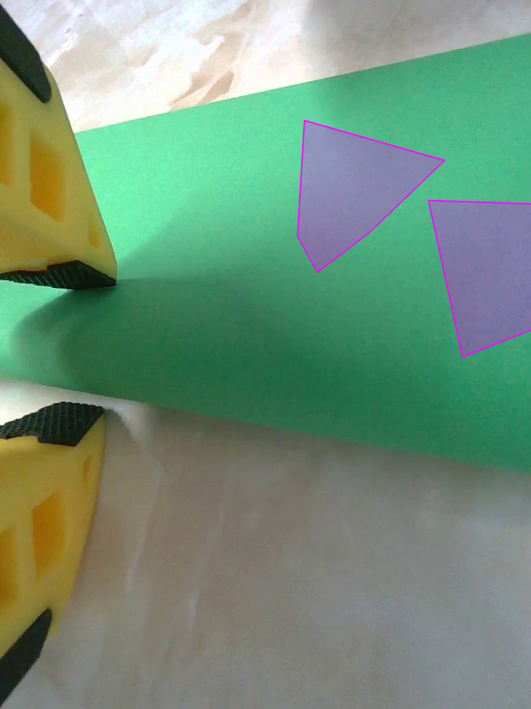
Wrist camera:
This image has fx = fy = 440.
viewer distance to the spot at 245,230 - 9 centimeters
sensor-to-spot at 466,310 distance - 6 centimeters
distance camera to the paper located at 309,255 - 8 centimeters
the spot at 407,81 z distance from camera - 9 centimeters
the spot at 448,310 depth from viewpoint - 6 centimeters
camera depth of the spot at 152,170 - 11 centimeters
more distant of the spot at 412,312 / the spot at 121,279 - The spot at 121,279
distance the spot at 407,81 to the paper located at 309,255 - 5 centimeters
